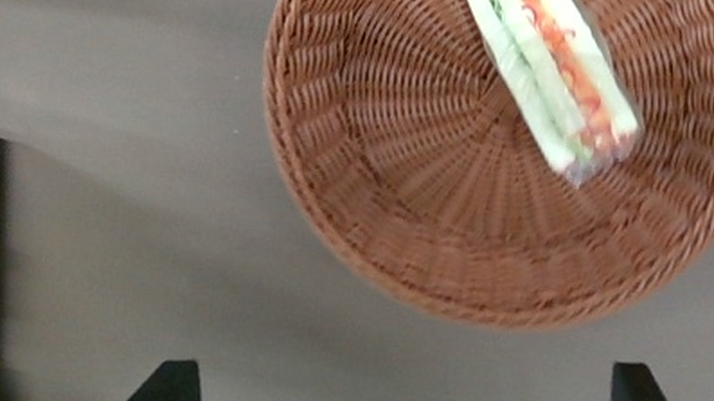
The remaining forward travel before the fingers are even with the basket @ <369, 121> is 30.9 cm.
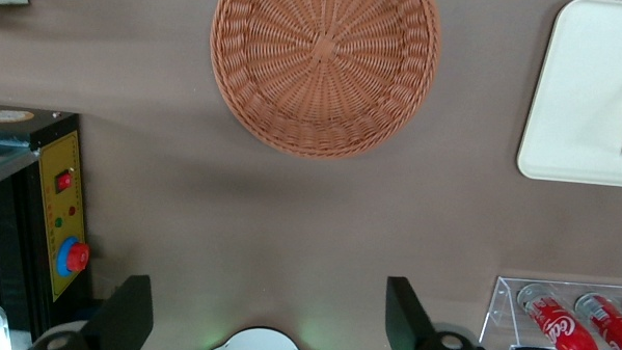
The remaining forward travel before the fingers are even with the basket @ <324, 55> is 42.3 cm.
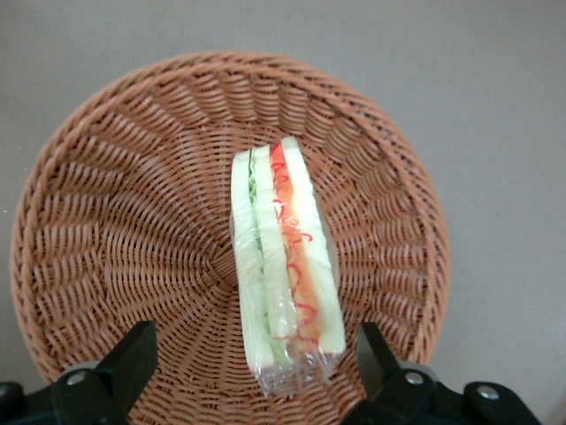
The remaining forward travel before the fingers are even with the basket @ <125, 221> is 11.2 cm.
